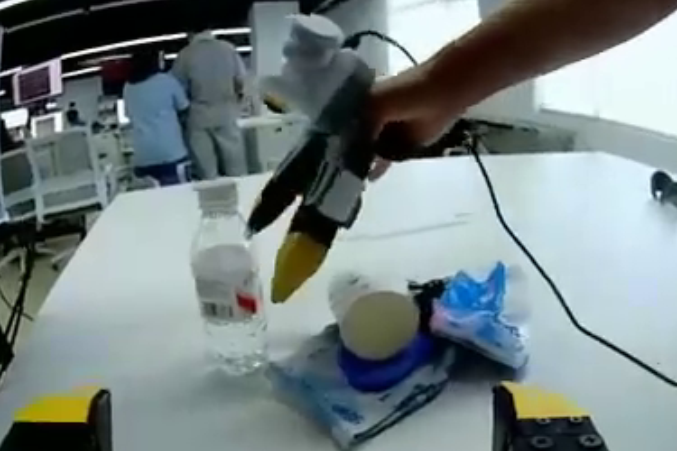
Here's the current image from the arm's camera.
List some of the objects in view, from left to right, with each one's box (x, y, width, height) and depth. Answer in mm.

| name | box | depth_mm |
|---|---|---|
| white office chair | [27, 126, 89, 98] | 2174 |
| clear plastic water bottle | [191, 179, 76, 196] | 304 |
| beige round lid | [339, 290, 80, 71] | 317 |
| blue plastic snack bag | [430, 262, 99, 108] | 309 |

